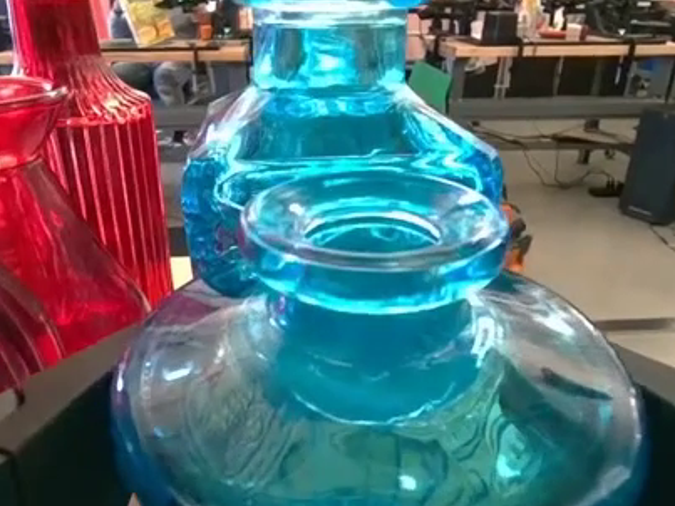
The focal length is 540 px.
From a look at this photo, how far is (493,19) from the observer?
3.10 m

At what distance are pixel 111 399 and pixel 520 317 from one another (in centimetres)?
5.9

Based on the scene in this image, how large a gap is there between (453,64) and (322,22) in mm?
3193

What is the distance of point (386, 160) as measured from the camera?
10.6 centimetres

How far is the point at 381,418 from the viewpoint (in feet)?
0.21

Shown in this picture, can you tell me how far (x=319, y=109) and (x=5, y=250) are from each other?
83mm

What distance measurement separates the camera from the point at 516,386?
2.74 inches

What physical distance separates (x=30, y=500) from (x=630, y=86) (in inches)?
164.37

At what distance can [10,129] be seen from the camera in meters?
0.12

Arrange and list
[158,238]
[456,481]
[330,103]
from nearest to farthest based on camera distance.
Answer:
[456,481], [330,103], [158,238]

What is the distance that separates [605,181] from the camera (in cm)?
345.3

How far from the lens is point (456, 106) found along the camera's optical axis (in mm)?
3176

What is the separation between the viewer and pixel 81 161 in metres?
0.17

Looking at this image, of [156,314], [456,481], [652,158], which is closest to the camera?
[456,481]

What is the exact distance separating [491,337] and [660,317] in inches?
98.46

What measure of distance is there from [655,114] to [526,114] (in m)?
0.66

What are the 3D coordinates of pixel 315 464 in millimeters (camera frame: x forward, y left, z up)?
(62, 3, -24)

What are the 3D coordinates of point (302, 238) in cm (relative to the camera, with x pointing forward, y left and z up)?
(6.7, 0.4, 0.2)

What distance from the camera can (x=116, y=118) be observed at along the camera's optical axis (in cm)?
17.7

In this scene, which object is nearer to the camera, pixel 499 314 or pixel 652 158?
pixel 499 314

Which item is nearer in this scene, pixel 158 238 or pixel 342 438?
pixel 342 438

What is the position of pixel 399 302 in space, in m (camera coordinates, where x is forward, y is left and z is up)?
(0.063, -0.007, -0.006)

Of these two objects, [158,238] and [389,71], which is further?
[158,238]
